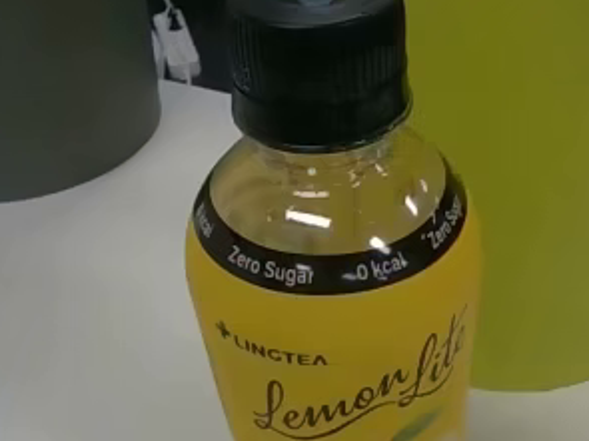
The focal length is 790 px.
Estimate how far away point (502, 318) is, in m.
0.292
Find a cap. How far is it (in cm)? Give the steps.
Location: (302, 50)
Edges: (232, 56), (403, 49)
Size in pixels = √((403 - 232)² + (56 - 49)²) = 171 px
Physical size ≈ 2.8 cm
Depth = focal length × physical size / size in pixels = 790 × 2.8 / 171 = 12.9 cm
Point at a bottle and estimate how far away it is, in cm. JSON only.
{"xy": [334, 282], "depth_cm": 13.9}
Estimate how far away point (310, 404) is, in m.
0.155
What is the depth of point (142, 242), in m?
0.402
